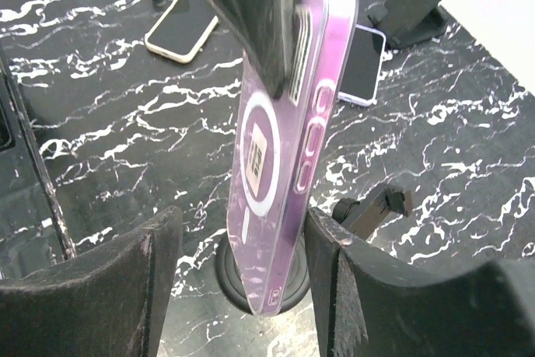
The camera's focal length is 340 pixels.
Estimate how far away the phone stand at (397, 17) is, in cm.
52.0
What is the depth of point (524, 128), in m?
0.51
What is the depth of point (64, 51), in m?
0.49
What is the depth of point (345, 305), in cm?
8.4
